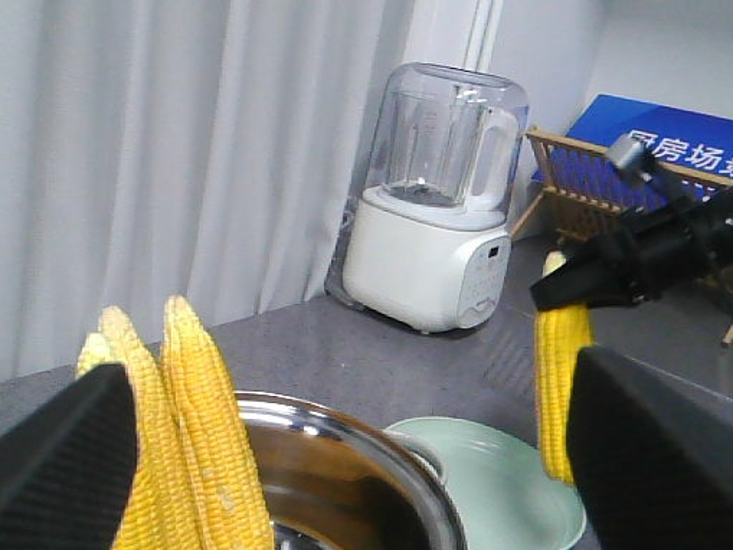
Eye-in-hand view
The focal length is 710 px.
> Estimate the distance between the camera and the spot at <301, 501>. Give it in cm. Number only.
52.0
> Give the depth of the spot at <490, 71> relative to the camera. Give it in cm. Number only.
121.0
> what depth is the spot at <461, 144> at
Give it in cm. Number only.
100.3
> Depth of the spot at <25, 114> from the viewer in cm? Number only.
62.3
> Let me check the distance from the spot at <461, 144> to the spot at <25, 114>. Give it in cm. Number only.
58.2
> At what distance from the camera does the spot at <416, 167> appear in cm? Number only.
103.3
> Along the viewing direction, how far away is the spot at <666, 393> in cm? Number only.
10.3
